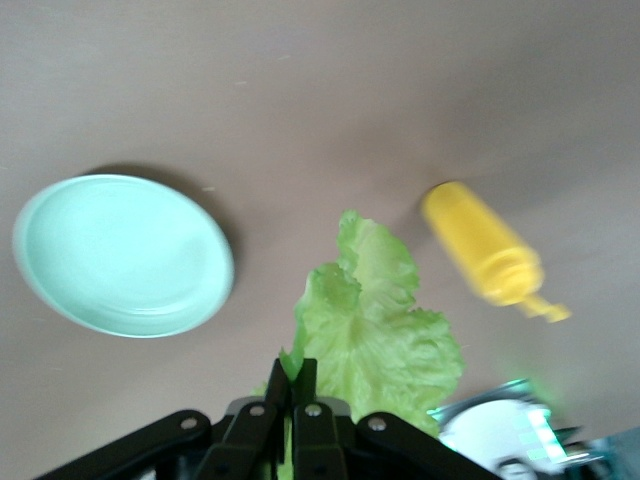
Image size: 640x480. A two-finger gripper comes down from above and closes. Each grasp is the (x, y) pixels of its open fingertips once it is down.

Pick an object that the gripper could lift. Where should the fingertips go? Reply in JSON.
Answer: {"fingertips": [[452, 260], [538, 265]]}

